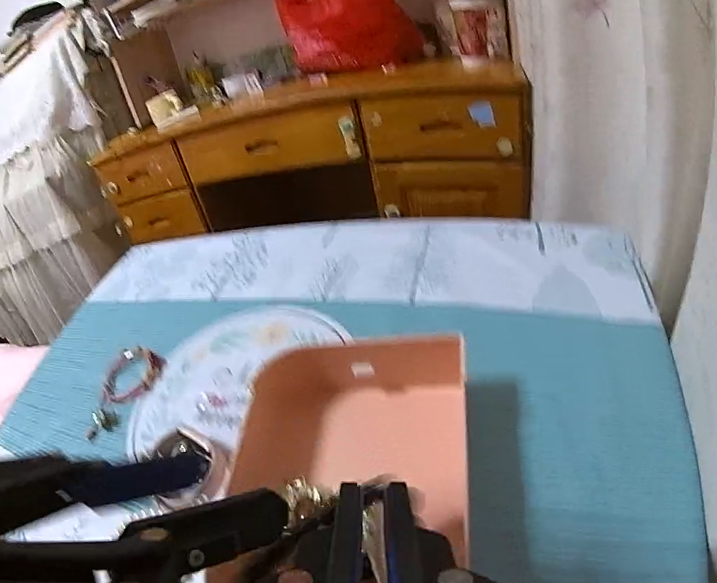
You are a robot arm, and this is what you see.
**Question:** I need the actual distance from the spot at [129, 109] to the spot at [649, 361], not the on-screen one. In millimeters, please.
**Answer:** Approximately 1580 millimeters

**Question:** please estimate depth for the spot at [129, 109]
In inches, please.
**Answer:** Approximately 50.1 inches

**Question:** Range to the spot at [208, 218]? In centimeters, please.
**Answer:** Approximately 116.5 centimeters

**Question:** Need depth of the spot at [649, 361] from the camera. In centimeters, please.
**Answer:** Approximately 26.8 centimeters

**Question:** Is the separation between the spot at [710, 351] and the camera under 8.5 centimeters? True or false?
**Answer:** False

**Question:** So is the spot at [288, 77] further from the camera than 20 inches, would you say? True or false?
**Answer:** True

